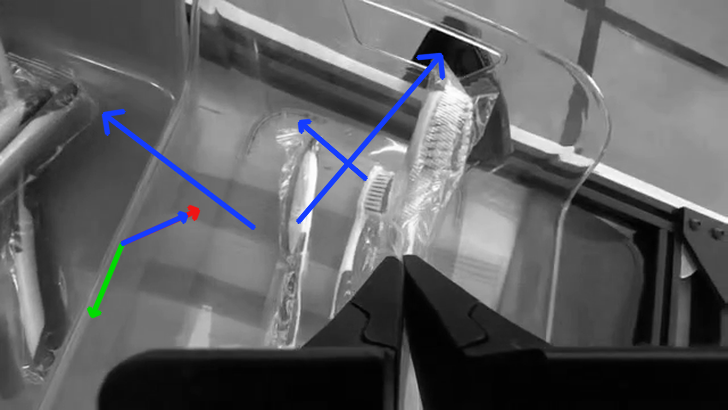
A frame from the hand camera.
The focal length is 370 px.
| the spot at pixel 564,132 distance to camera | 24 cm |
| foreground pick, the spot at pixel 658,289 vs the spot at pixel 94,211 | the spot at pixel 94,211 |
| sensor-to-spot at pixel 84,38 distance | 19 cm |
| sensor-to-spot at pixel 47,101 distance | 18 cm |
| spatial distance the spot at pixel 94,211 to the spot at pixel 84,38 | 9 cm |
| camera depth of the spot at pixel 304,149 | 22 cm |
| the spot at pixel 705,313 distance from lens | 25 cm |
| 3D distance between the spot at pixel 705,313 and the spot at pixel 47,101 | 41 cm |
